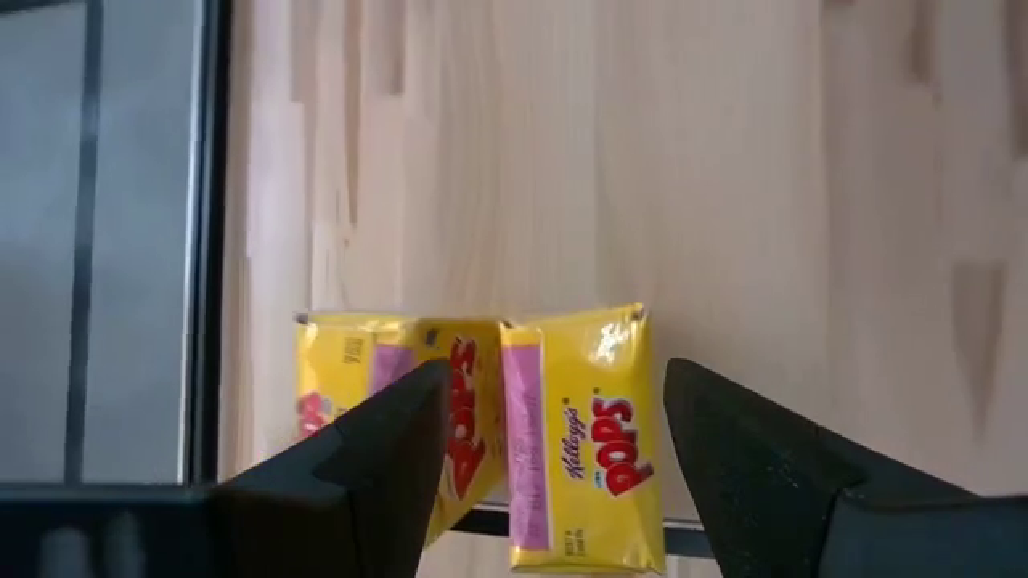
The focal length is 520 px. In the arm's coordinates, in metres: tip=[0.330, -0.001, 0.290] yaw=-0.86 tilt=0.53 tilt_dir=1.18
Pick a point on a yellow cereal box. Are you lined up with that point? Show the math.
Yellow cereal box: pixel (587, 519)
Going straight down, the gripper lands at: (586, 377)
Gap right in the image ≈ -0.001 m
Gap up in the image ≈ -0.038 m
Image right, in the arm's axes = (cos(yaw), sin(yaw)) = (cos(-0.86), sin(-0.86)) = (0.652, -0.758)
Image up, in the arm's axes = (-sin(yaw), cos(yaw)) = (0.758, 0.652)
Move = gap right · image right + gap up · image up = -0.001 · (0.652, -0.758) + (-0.038) · (0.758, 0.652) = (-0.029, -0.024) m
Target = tip + move = (0.330, -0.001) + (-0.029, -0.024) = (0.301, -0.025) m
Distance to move = √((-0.029)² + (-0.024)²) = 0.038 m
Lined up (within 0.02 m)? 0.038 ≥ 0.02, so no
